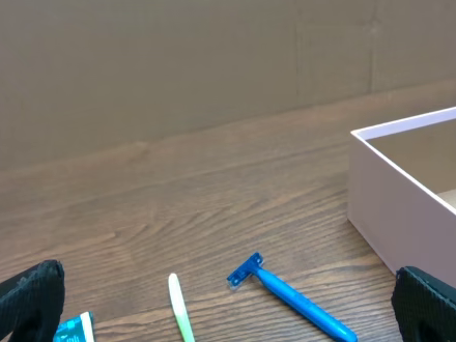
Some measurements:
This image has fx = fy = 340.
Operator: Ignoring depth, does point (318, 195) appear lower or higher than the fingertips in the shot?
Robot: higher
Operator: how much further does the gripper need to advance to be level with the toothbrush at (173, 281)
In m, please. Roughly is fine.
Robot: approx. 0.16 meters
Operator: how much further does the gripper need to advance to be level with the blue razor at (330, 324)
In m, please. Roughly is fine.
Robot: approx. 0.10 meters
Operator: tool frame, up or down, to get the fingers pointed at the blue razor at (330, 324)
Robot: down
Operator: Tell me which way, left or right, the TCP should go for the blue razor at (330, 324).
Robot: right
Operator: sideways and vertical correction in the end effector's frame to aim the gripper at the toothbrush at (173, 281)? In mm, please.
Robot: left: 52 millimeters, then down: 163 millimeters
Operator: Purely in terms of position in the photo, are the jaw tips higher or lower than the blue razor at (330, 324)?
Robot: higher
